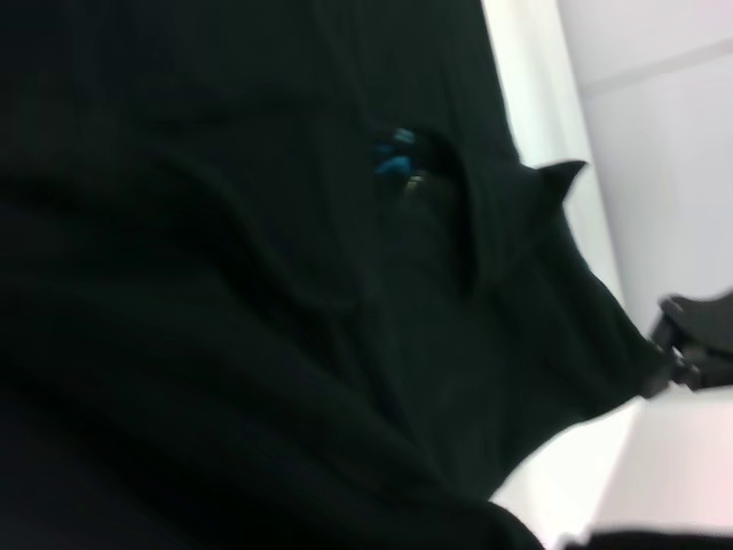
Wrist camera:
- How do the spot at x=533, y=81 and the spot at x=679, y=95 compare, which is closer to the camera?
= spot at x=533, y=81
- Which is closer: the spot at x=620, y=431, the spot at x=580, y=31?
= spot at x=620, y=431
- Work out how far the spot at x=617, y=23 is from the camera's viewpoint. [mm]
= 830
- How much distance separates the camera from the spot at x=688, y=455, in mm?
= 760
